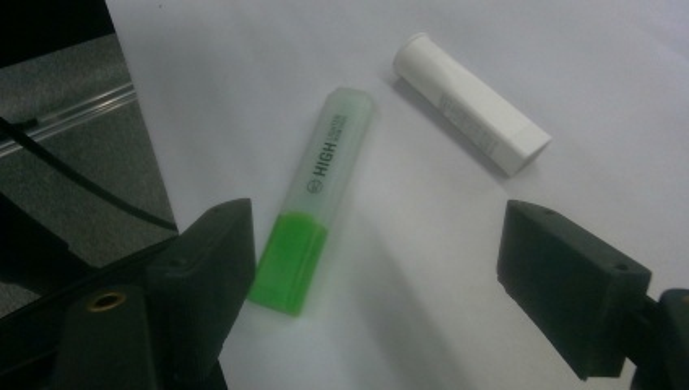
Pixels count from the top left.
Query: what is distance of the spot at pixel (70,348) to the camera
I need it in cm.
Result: 5.1 centimeters
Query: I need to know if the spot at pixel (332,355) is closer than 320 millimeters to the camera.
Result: yes
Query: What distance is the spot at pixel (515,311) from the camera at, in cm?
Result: 14.5 centimeters
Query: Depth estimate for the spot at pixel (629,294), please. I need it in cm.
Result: 6.5 centimeters
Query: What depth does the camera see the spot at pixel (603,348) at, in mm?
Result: 69 millimeters
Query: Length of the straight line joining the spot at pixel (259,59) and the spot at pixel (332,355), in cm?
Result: 17.9 centimeters
